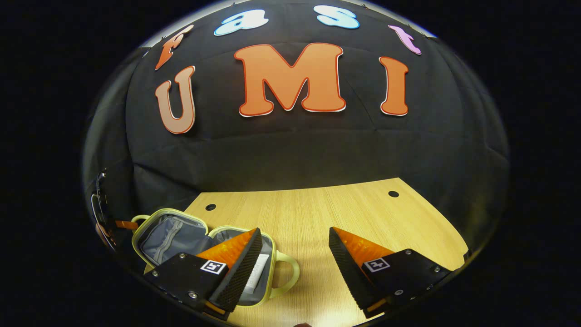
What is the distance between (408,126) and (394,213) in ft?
1.445

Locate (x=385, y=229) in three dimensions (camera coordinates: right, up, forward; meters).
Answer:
(0.343, -0.206, 0.414)

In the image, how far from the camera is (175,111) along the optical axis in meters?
0.421

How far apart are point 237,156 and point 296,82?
0.382 meters

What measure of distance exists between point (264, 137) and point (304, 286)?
544 mm

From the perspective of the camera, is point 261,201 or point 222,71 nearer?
point 222,71

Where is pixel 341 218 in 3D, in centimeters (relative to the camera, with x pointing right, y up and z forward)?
(19.1, -16.4, 49.7)

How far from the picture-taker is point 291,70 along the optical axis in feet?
1.214

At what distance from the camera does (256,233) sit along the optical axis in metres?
0.139

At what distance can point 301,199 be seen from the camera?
2.026 ft

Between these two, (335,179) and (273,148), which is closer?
(273,148)

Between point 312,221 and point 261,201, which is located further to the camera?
point 261,201

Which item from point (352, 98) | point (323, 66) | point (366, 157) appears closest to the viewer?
point (323, 66)

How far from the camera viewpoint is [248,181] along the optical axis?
63.7 cm

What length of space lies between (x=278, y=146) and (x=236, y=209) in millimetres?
324

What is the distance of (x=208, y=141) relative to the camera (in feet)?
1.682

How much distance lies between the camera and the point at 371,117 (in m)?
0.466

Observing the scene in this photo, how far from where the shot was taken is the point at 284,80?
393mm

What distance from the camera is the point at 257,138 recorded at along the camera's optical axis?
52.4 cm

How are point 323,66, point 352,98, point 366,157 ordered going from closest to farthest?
point 323,66 → point 352,98 → point 366,157

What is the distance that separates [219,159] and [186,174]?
221 millimetres

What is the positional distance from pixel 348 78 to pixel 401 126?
328 mm

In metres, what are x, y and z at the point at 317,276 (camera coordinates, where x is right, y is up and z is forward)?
(0.073, -0.282, 0.292)
